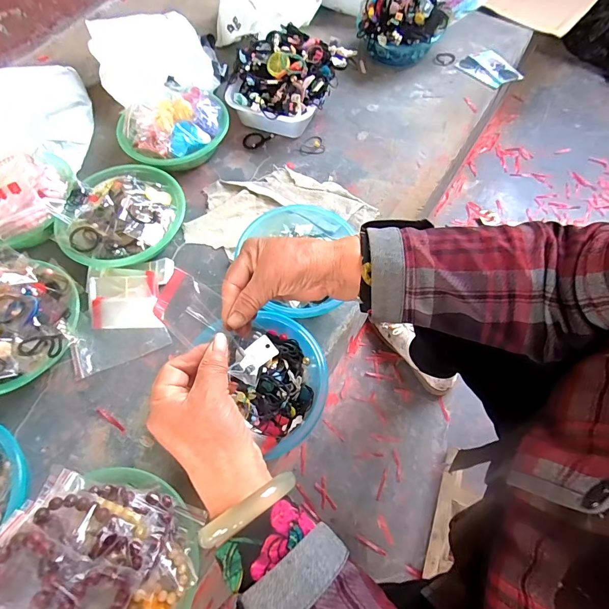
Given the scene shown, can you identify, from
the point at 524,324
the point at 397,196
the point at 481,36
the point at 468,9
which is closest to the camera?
the point at 524,324

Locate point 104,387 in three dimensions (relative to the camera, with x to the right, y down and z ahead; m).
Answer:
(-0.342, 0.142, 0.627)

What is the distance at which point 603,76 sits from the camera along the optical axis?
1249 mm

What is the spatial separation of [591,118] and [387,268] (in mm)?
1327

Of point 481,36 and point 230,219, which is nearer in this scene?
point 230,219

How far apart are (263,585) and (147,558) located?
0.964ft

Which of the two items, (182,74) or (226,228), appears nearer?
(226,228)

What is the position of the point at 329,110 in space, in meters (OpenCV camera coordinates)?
(0.062, -0.486, 0.917)

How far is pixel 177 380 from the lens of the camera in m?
0.286

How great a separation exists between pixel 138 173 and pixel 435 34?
80.2 cm

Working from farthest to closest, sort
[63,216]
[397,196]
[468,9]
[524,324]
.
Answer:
1. [468,9]
2. [397,196]
3. [63,216]
4. [524,324]

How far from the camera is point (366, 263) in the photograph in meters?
0.317

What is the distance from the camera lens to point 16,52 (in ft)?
3.473

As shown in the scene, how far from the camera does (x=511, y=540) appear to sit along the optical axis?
0.742 ft

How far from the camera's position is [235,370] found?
57.3cm

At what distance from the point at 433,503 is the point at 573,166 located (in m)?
1.032

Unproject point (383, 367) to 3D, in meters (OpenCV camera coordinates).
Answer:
(0.177, 0.141, 0.824)

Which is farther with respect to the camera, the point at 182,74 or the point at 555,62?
the point at 555,62

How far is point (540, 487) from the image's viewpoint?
0.223 meters

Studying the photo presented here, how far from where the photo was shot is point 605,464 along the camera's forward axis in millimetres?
207

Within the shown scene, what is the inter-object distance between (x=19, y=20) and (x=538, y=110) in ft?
5.177

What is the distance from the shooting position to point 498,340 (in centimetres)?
33.4

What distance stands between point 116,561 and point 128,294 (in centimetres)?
41.3
